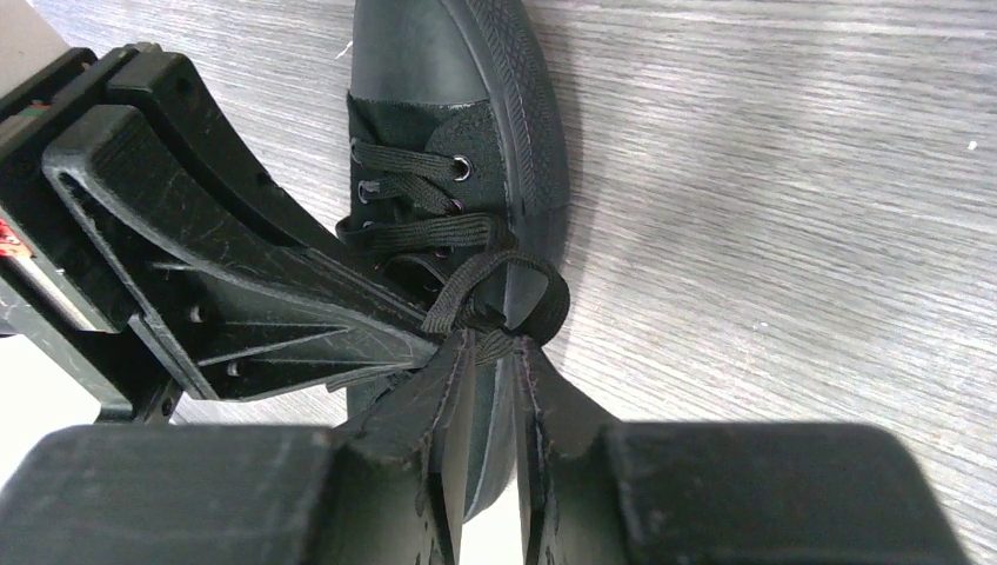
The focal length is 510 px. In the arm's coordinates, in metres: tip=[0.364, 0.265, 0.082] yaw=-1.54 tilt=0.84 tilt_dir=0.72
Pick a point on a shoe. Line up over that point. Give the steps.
Shoe: pixel (455, 224)
Going straight down, the gripper lands at: (592, 290)
Gap right in the picture ≈ -0.035 m
Gap up in the picture ≈ 0.028 m
Picture right, in the arm's axes = (cos(yaw), sin(yaw)) = (cos(-1.54), sin(-1.54)) = (0.031, -1.000)
Picture up, in the arm's axes = (-sin(yaw), cos(yaw)) = (1.000, 0.031)
Move = gap right · picture right + gap up · picture up = -0.035 · (0.031, -1.000) + 0.028 · (1.000, 0.031) = (0.027, 0.036) m
Goal = tip + move = (0.364, 0.265) + (0.027, 0.036) = (0.391, 0.301) m
Distance to move = √(0.027² + 0.036²) = 0.045 m
Lined up before the move (within 0.02 m)? 0.045 ≥ 0.02, so no
